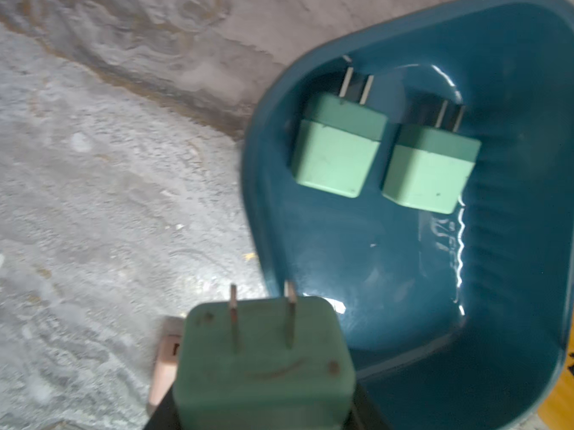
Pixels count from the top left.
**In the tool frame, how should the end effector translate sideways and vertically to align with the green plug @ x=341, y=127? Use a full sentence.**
It's 3.9 cm to the right and 5.6 cm up in the gripper's frame.

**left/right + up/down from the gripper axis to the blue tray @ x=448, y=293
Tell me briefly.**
Go 14.4 cm to the right and 6.9 cm down.

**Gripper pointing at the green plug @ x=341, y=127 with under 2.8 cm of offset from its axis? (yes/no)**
no

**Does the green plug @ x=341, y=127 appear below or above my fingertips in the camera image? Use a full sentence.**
The green plug @ x=341, y=127 appears above the fingertips in the camera image.

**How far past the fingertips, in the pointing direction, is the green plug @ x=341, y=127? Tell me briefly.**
Approx. 8.8 cm.

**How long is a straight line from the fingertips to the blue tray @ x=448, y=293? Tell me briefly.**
I'd put it at 19.3 cm.

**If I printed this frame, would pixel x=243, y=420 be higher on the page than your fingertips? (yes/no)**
No.

